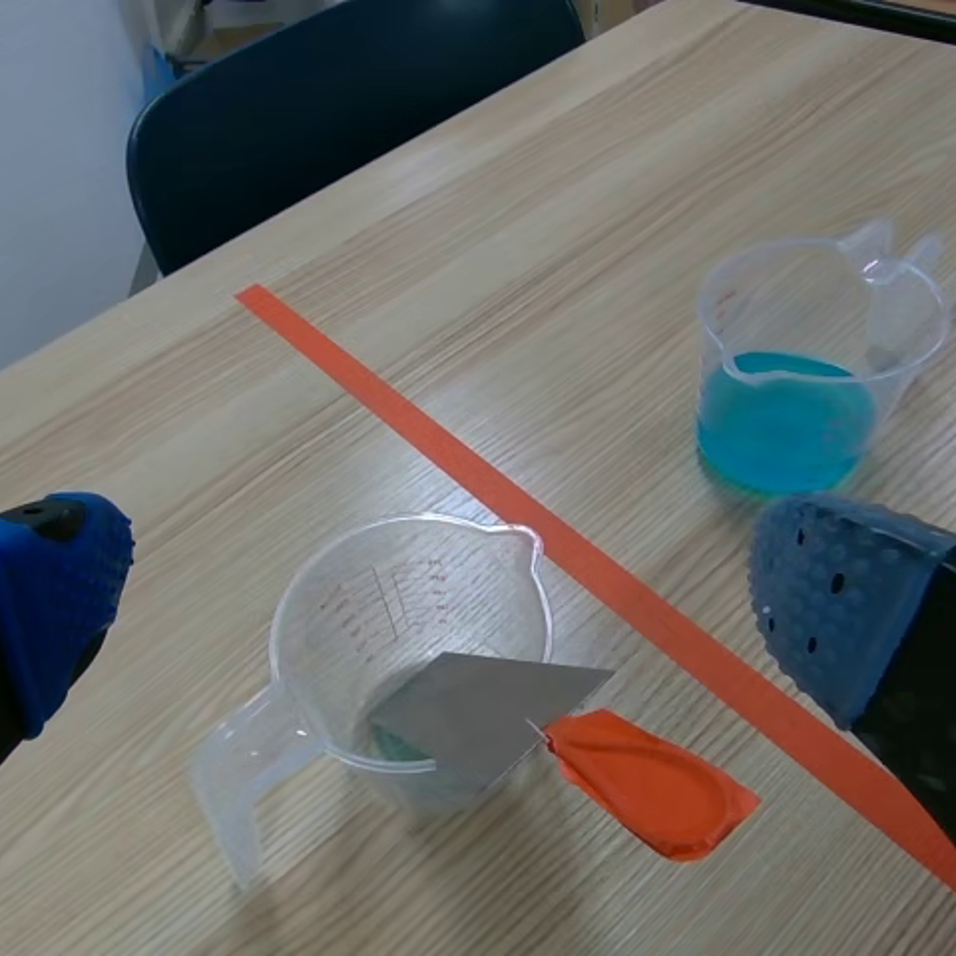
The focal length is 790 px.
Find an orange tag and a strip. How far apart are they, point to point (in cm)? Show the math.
Orange tag: pixel (672, 797), depth: about 14.6 cm
Strip: pixel (853, 775), depth: about 28.3 cm
Gap across the image: about 12.7 cm
Depth gap = 28.3 - 14.6 = 13.7 cm
Total distance = sqrt(gap across the image^2 + depth gap^2) = sqrt(12.7^2 + 13.7^2) = 18.7 cm
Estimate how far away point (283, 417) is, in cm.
45.2
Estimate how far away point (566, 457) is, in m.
0.399
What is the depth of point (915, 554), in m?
0.081
